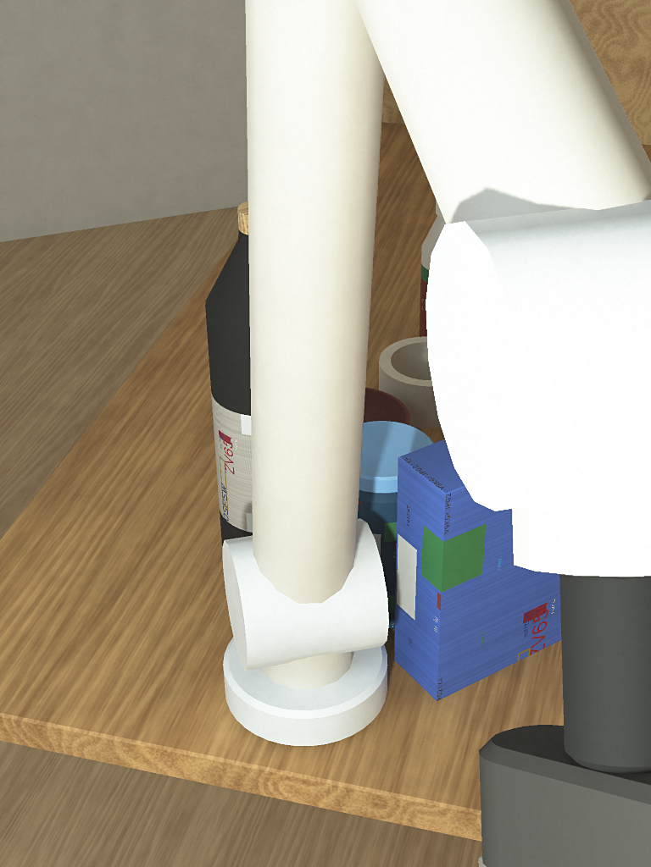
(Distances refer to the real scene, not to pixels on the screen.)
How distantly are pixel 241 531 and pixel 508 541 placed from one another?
0.840 feet

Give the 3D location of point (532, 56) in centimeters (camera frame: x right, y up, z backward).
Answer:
(6.9, 12.5, -44.8)

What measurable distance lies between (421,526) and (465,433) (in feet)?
1.656

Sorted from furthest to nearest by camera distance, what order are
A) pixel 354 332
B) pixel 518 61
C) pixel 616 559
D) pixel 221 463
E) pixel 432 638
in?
pixel 221 463 → pixel 432 638 → pixel 354 332 → pixel 518 61 → pixel 616 559

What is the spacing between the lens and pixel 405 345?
1.366m

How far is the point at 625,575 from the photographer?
40.9cm

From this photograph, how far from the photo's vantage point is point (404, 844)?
1.947 meters

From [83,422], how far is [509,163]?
2543 millimetres

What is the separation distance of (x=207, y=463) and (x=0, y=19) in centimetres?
246.2

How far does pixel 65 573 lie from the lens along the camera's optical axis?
1143 mm

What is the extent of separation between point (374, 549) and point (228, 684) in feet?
0.498

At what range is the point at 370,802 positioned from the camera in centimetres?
94.4

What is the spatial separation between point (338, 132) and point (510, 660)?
50.2 cm

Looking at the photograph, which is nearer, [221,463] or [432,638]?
[432,638]

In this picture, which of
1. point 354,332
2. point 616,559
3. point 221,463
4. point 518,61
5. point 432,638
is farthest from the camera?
point 221,463

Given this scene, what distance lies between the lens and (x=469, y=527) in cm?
93.5

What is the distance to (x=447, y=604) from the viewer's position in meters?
0.961

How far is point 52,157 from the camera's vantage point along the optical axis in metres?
3.613

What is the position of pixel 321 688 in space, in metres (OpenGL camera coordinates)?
(-0.003, -0.183, -0.972)

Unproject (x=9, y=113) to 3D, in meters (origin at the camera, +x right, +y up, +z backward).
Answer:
(-0.819, 0.830, -3.514)

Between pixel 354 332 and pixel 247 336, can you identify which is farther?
pixel 247 336

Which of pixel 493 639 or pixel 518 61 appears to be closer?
pixel 518 61

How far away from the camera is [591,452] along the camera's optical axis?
40.3cm
